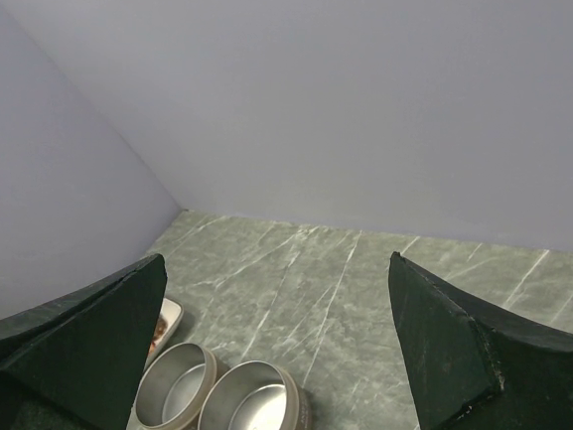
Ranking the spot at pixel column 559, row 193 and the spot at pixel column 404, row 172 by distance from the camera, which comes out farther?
The more distant is the spot at pixel column 404, row 172.
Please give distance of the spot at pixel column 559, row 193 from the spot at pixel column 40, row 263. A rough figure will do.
~35 inches
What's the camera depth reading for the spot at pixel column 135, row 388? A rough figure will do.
The camera is 5 inches from the spot at pixel column 135, row 388.
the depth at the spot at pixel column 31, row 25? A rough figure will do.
I'd say 29 inches.
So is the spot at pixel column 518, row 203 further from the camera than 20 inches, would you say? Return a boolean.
False
